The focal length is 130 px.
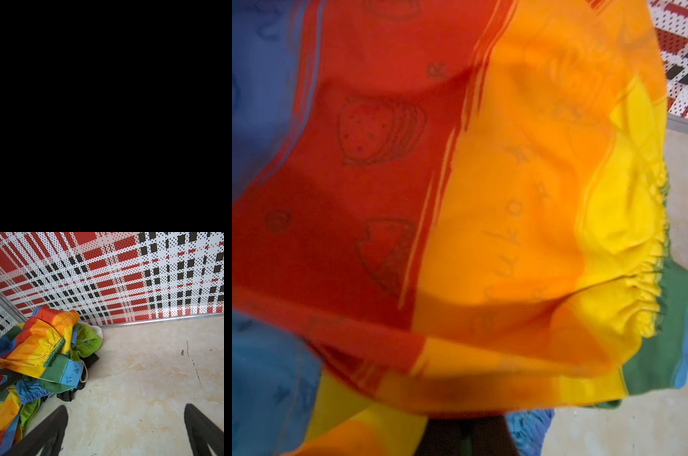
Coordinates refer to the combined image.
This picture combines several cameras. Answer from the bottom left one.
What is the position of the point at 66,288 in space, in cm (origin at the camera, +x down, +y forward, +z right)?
(-22.4, 56.1, -18.9)

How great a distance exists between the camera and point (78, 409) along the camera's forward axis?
38.9 centimetres

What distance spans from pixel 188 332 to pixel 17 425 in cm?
58.2

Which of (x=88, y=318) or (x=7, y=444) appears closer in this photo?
(x=7, y=444)

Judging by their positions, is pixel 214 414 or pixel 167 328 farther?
pixel 167 328

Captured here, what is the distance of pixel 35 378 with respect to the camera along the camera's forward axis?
0.38 metres

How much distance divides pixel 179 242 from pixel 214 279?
0.557 feet

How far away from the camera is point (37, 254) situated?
483 mm

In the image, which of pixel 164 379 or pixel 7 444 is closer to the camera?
pixel 164 379

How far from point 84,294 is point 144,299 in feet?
0.86

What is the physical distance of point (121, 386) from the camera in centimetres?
38.0

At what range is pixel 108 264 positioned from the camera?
44.3 cm

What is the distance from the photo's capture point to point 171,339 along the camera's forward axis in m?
0.42

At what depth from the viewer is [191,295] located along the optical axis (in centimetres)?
44.1

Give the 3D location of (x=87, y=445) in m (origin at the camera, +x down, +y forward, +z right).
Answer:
(0.231, 0.318, -0.057)

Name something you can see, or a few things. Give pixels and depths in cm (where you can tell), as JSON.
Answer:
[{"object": "lime-green garment", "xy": [89, 342], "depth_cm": 50.0}, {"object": "rainbow patchwork cloth", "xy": [36, 346], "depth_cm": 36.4}, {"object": "white drawstring", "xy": [84, 373]}]

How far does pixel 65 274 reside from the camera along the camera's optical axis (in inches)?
20.20

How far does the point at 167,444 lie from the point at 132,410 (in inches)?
3.96
